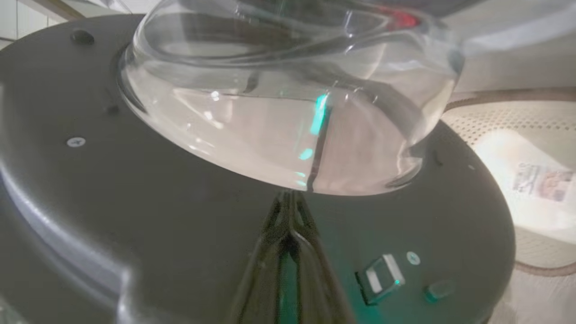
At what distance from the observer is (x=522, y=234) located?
0.400 m

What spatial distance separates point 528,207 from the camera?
0.398m

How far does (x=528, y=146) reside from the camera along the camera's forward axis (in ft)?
1.332

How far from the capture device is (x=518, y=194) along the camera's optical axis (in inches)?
16.35

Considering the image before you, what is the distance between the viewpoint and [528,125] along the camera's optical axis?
0.400m

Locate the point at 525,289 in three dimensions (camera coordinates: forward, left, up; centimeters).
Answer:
(38.4, -44.2, -20.3)

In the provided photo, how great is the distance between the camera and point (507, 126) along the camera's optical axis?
43.2 centimetres

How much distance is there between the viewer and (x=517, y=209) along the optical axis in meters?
0.414

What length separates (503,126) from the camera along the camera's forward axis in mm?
441

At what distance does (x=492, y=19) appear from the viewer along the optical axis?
0.251 metres
